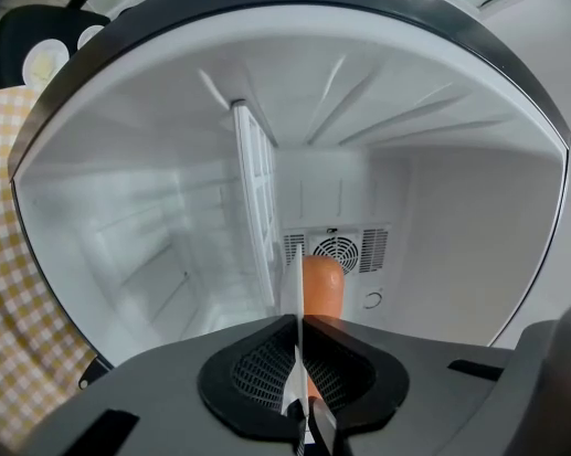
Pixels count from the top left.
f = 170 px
Prompt: I need to know which of pixel (441, 169) and pixel (200, 318) is farther from the camera.
Response: pixel (200, 318)

Prompt: Which is further into the scene, pixel (266, 232) or pixel (327, 239)?
Response: pixel (327, 239)

Prompt: Tell me which of pixel (296, 176) and pixel (236, 120) sits nearer to the lens.
Response: pixel (236, 120)

Prompt: Depth of pixel (171, 273) from the viewer (m)? Round it.
Response: 0.22 m

